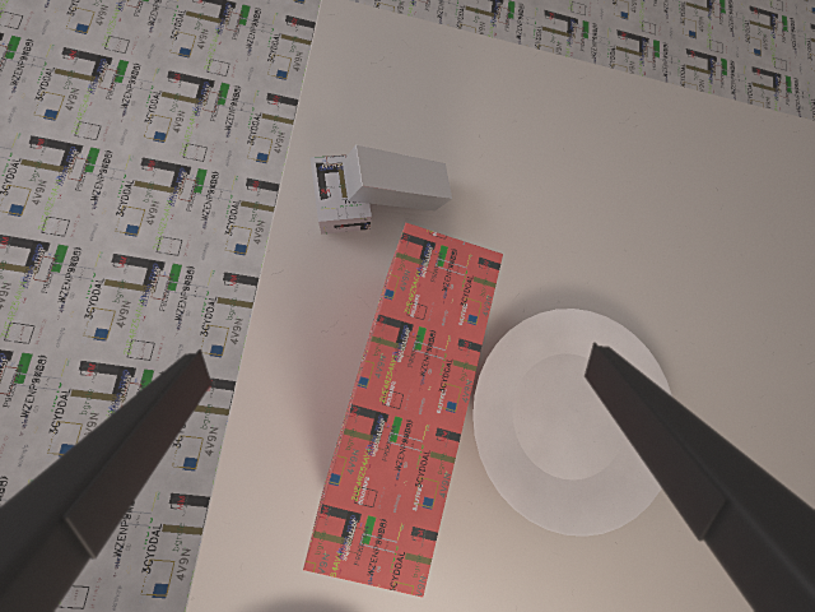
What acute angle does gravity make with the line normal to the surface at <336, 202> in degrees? 0
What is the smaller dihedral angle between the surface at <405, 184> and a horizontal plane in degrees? 24
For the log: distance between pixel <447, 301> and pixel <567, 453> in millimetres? 286
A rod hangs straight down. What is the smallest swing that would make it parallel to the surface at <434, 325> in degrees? 90
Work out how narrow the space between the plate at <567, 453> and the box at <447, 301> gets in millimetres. 50
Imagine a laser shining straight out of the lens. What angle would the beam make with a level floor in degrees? 77
